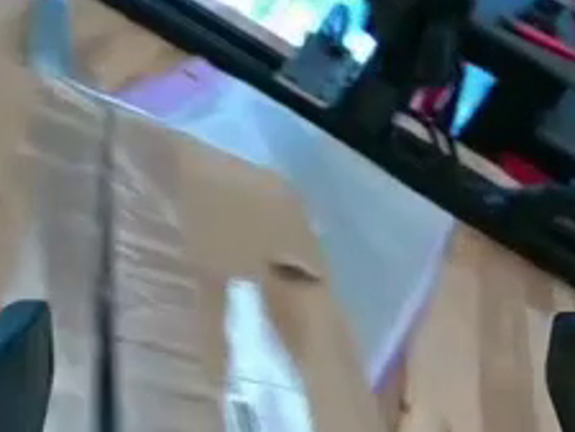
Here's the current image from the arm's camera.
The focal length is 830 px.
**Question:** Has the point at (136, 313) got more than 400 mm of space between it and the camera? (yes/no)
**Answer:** no

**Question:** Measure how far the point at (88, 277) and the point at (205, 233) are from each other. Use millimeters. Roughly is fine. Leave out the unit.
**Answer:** 47

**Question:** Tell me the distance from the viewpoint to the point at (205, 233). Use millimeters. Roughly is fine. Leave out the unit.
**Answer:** 247

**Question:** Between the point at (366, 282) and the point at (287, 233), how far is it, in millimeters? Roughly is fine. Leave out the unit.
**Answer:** 269

